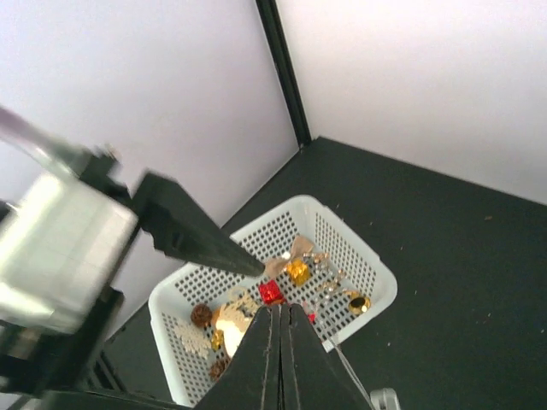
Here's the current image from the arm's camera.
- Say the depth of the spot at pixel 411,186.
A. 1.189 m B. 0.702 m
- B.
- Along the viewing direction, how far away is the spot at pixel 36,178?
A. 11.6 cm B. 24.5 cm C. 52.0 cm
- C.
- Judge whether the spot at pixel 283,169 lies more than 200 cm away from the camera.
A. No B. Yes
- A.
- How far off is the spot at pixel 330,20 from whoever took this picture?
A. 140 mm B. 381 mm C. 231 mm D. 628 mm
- D.
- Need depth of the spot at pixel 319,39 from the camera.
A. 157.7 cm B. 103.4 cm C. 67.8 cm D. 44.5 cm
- C.
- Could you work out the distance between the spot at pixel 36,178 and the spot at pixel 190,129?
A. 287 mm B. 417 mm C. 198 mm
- A.
